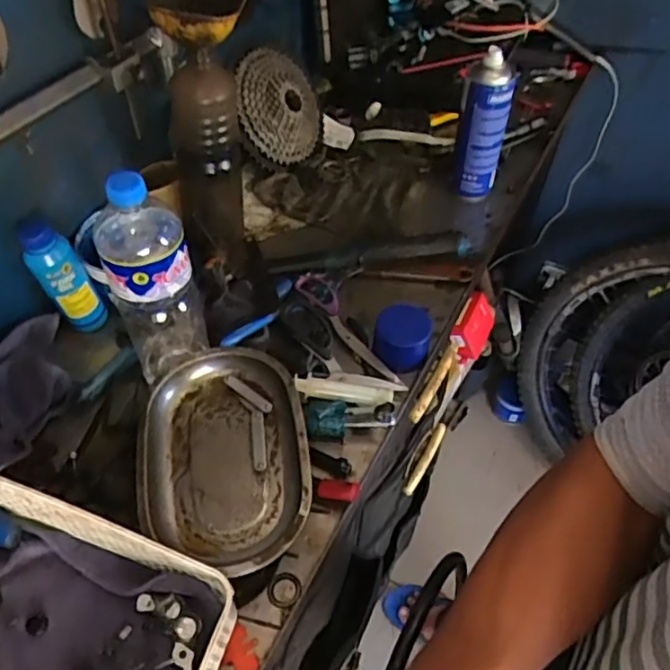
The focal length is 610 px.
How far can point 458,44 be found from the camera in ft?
3.567

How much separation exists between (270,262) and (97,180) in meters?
0.226

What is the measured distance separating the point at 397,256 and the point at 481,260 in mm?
116

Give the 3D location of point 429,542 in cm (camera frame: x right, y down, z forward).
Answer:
(23.6, 51.7, 151.9)

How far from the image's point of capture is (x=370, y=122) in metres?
1.001

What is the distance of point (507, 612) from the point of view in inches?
14.44

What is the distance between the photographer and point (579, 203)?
1388 mm

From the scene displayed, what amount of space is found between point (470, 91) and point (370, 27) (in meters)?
0.354

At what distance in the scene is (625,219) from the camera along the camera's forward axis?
1.409m

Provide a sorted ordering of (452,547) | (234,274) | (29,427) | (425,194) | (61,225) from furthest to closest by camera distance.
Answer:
(452,547) → (425,194) → (234,274) → (61,225) → (29,427)

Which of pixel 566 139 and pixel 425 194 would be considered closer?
pixel 425 194

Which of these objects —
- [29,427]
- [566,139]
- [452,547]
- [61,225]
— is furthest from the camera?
[452,547]

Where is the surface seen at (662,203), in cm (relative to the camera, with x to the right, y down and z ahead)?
(72.6, -29.2, 135.5)

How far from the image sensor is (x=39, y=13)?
567mm

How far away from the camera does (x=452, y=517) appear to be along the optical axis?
153.2cm

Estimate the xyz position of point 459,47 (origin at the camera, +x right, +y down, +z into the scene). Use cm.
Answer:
(22.4, -51.8, 109.9)

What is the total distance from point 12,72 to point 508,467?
136.5cm

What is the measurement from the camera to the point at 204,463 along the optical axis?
1.912ft

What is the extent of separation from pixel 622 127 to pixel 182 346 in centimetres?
100.2

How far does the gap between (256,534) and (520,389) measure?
1.097 meters

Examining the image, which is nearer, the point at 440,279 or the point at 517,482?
the point at 440,279

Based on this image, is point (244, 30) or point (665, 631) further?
point (244, 30)

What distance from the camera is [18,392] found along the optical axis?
616mm
